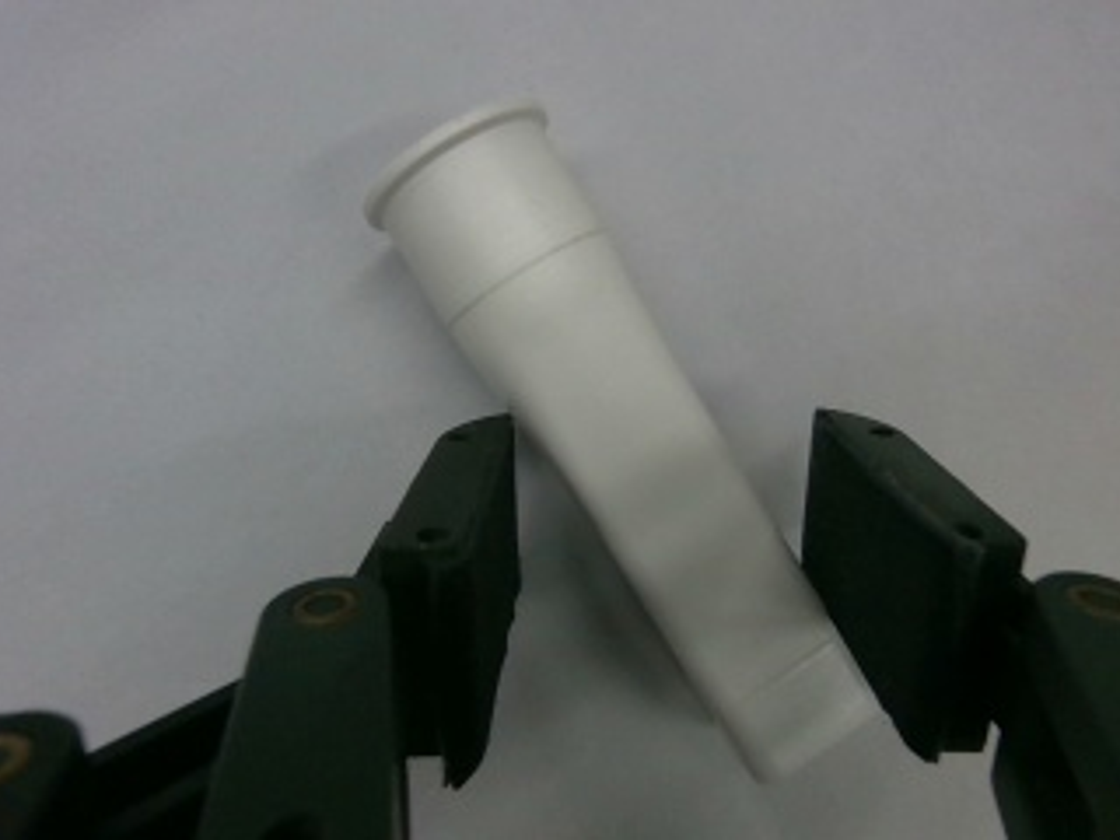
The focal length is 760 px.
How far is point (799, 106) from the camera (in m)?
0.120
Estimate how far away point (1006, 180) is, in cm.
12.5
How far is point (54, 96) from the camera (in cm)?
10.5
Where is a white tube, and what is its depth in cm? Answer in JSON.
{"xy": [614, 474], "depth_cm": 9.2}
